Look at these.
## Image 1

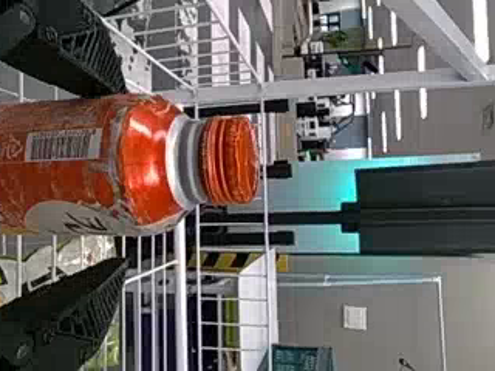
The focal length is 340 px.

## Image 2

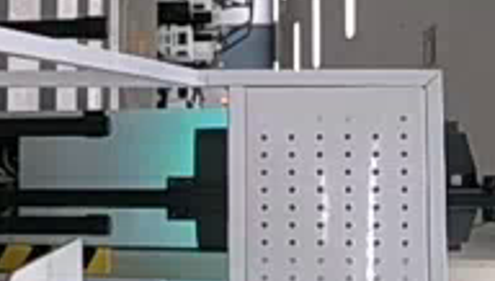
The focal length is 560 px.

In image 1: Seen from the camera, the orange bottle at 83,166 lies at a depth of thirteen centimetres.
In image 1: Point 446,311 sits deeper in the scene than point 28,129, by one hundred sixty-one centimetres.
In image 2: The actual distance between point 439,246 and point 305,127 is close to sixteen centimetres.
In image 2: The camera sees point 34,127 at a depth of one hundred sixty-seven centimetres.
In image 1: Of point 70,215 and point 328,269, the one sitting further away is point 328,269.
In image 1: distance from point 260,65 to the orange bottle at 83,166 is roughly five hundred forty centimetres
